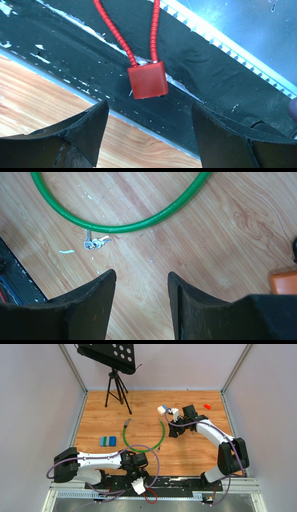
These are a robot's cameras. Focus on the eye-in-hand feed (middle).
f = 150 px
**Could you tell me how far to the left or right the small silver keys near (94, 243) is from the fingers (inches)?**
3.2 inches to the left

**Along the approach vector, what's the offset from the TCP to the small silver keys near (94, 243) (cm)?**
roughly 9.4 centimeters

